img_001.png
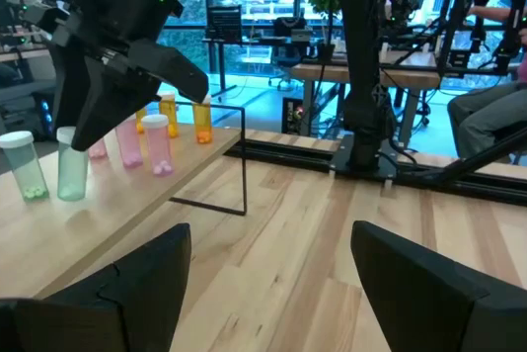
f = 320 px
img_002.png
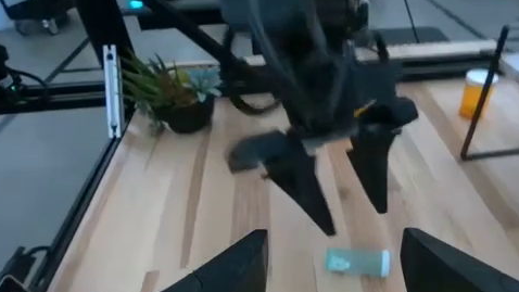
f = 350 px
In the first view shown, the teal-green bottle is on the left.
